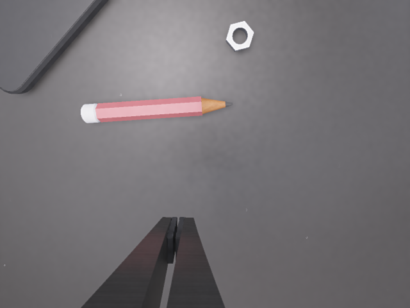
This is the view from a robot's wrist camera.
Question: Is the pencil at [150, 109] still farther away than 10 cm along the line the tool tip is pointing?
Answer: no

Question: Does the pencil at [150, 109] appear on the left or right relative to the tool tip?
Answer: Confirmed: left.

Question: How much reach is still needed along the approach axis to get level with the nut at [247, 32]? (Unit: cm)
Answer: 5.1 cm more.

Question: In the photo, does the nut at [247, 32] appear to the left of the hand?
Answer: no

